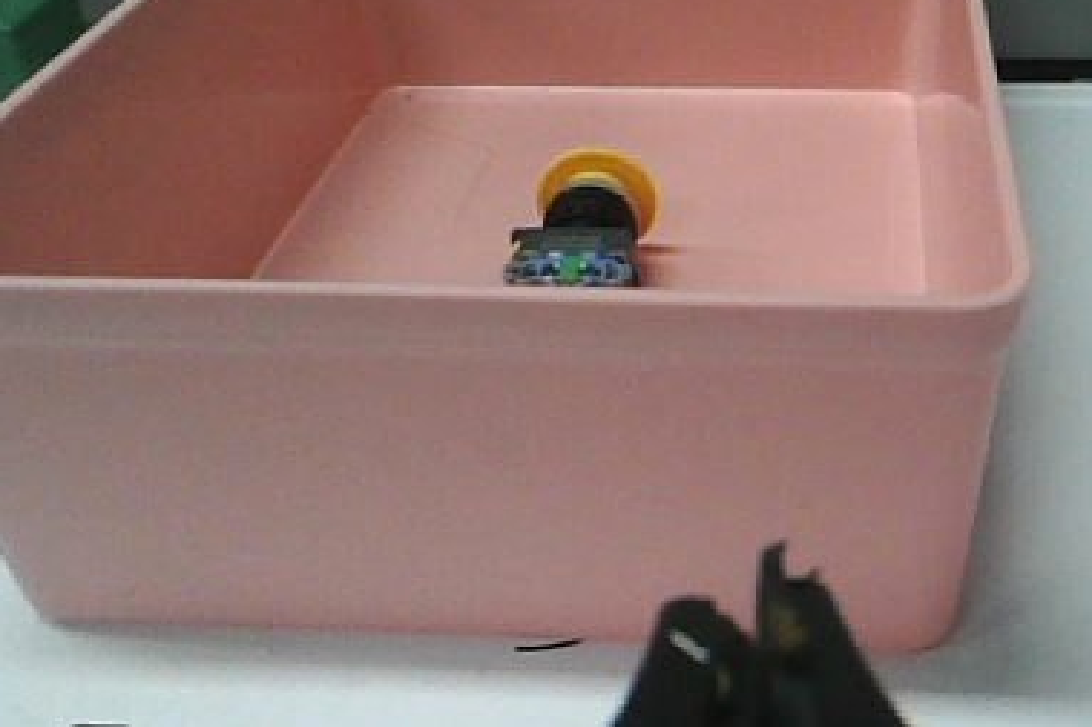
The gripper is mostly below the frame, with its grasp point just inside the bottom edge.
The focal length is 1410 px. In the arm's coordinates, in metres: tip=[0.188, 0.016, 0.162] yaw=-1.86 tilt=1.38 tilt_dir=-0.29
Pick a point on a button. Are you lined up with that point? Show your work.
Button: pixel (584, 219)
Spot straight below the gripper: below the image
Gap right in the image: about -0.053 m
Gap up in the image: about 0.299 m
Image right, in the arm's axes = (cos(yaw), sin(yaw)) = (cos(-1.86), sin(-1.86)) = (-0.285, -0.958)
Image up, in the arm's axes = (-sin(yaw), cos(yaw)) = (0.958, -0.285)
Move = gap right * image right + gap up * image up = -0.053 * (-0.285, -0.958) + 0.299 * (0.958, -0.285) = (0.302, -0.034) m
New position = tip + move = (0.188, 0.016) + (0.302, -0.034) = (0.490, -0.018) m
Length of the move = sqrt(0.302^2 + (-0.034)^2) = 0.304 m
Lined up (within 0.02 m)? 0.304 >= 0.02, so no
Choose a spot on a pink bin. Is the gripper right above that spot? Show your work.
Pink bin: pixel (472, 432)
Spot straight below the gripper: below the image
Gap right in the image: about -0.060 m
Gap up in the image: about 0.151 m
Image right, in the arm's axes = (cos(yaw), sin(yaw)) = (cos(-1.86), sin(-1.86)) = (-0.285, -0.958)
Image up, in the arm's axes = (-sin(yaw), cos(yaw)) = (0.958, -0.285)
Move = gap right * image right + gap up * image up = -0.060 * (-0.285, -0.958) + 0.151 * (0.958, -0.285) = (0.162, 0.014) m
New position = tip + move = (0.188, 0.016) + (0.162, 0.014) = (0.350, 0.030) m
Length of the move = sqrt(0.162^2 + 0.014^2) = 0.163 m
Lined up (within 0.02 m)? 0.163 >= 0.02, so no
